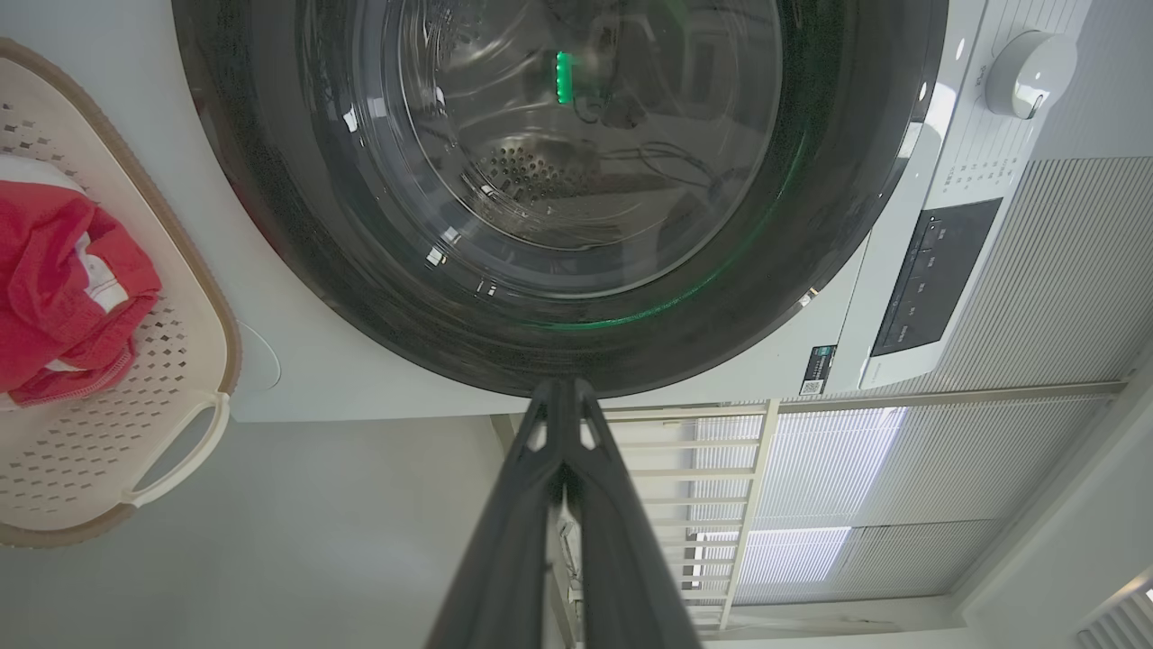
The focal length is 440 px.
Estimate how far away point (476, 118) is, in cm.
34.0
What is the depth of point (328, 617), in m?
0.68
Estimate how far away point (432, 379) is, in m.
0.45
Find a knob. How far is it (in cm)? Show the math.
Pixel: (1027, 72)
Endpoints: (1022, 118), (1039, 31)
Size in pixels = sqrt((1039 - 1022)**2 + (118 - 31)**2) = 89 px
Actual size ~ 5.6 cm
Distance from the camera = focal length * actual size / size in pixels = 440 * 5.6 / 89 = 27.7 cm
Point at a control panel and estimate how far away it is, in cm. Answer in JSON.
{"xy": [937, 271], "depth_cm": 38.1}
